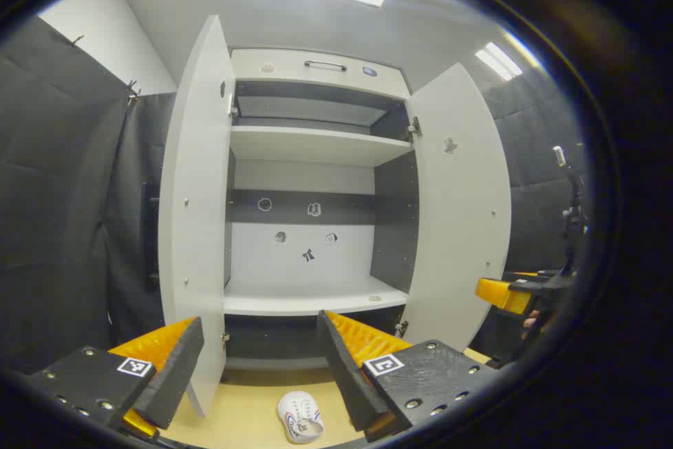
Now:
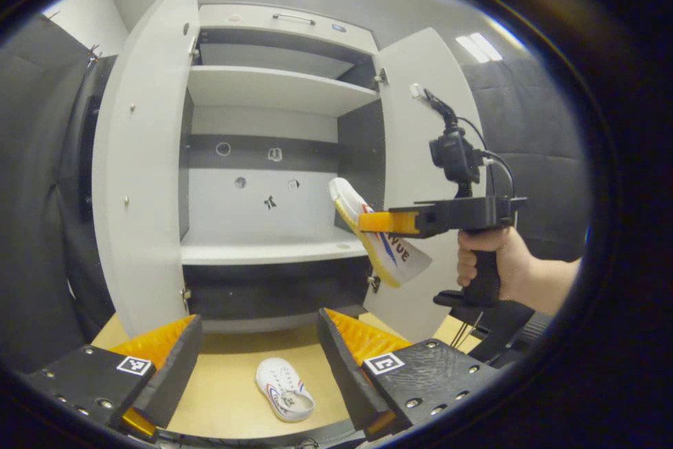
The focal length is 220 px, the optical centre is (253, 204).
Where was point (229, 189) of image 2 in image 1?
[269, 243]
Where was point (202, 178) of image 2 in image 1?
[244, 232]
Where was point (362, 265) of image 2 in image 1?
[392, 315]
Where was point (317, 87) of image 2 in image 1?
[353, 143]
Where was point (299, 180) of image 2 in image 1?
[337, 233]
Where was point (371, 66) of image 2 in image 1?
[404, 113]
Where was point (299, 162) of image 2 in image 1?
[338, 216]
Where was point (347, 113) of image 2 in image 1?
[383, 163]
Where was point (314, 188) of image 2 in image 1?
[351, 241]
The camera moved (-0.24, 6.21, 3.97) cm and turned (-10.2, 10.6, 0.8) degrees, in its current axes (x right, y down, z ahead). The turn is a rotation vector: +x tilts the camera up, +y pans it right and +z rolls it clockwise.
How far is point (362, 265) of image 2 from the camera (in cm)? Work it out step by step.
Match in image 1: (392, 315)
Lens distortion: too large to triangulate
Estimated depth ≈ 53.5 cm
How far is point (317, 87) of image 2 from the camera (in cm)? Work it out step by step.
Match in image 1: (353, 143)
Lens distortion: too large to triangulate
Estimated depth ≈ 46.1 cm
